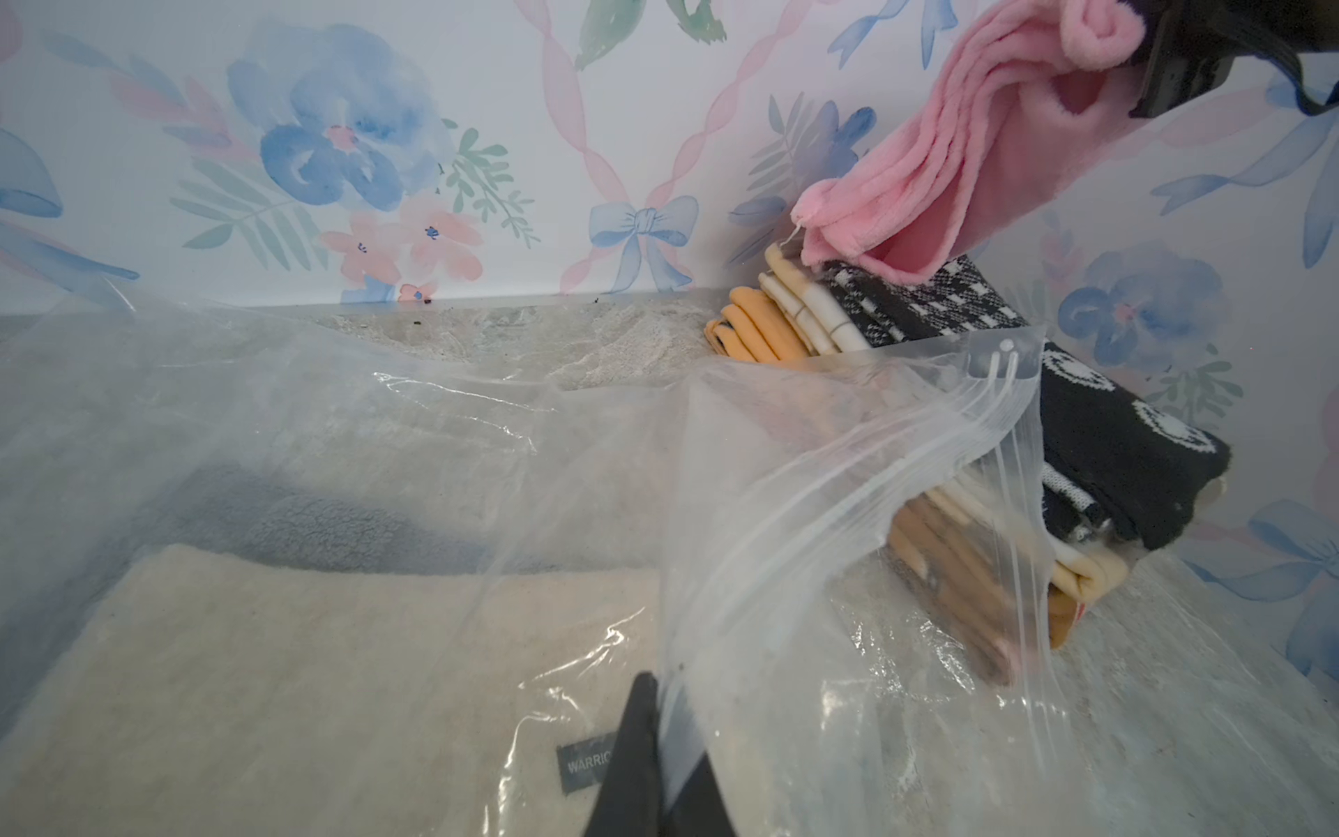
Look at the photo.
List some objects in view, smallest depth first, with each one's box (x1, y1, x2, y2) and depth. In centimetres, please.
- orange folded cloth: [1047, 585, 1083, 650]; 34.4 cm
- black patterned folded cloth: [817, 257, 1231, 550]; 36.0 cm
- cream folded towel: [764, 243, 870, 352]; 50.0 cm
- orange folded cloth: [729, 287, 810, 361]; 52.4 cm
- orange folded cloth: [722, 304, 779, 363]; 53.5 cm
- orange folded cloth: [712, 321, 757, 362]; 53.8 cm

